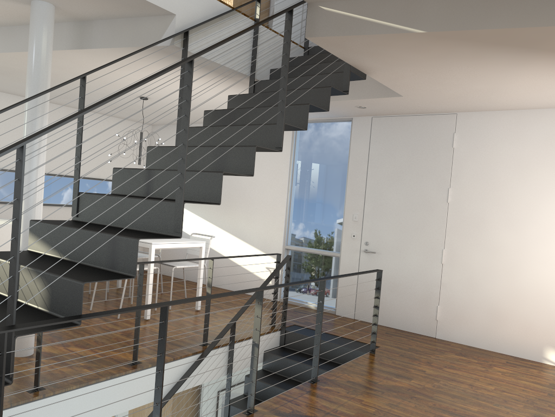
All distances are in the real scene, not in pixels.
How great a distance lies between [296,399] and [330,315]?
239 cm

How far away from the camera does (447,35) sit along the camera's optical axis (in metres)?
2.68

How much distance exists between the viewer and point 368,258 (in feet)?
16.9

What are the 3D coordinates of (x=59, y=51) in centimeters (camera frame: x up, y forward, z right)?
(128, 365, -165)

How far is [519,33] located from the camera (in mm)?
2561

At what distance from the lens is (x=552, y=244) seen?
13.6ft

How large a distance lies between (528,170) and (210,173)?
10.3 feet

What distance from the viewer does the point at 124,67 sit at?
3960mm

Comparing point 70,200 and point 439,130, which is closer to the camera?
point 439,130

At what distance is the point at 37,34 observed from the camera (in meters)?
3.20

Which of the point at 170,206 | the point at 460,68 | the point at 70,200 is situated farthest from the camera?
the point at 70,200

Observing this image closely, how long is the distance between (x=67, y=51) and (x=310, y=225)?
313 cm

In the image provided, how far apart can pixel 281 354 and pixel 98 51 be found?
9.58 feet

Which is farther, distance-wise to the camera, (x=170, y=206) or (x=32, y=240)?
(x=32, y=240)

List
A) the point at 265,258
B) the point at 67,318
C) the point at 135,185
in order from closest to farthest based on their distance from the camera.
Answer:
the point at 67,318 → the point at 135,185 → the point at 265,258

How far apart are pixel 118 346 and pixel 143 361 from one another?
38 cm

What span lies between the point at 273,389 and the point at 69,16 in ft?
10.8

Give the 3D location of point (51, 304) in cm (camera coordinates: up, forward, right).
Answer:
(-35, 198, -93)

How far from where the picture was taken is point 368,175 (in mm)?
5158

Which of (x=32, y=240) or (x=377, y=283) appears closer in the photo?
(x=32, y=240)

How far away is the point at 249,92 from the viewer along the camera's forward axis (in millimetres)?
3915

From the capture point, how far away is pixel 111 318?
4460 millimetres

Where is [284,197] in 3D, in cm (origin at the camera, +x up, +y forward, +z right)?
(28, 581, 8)
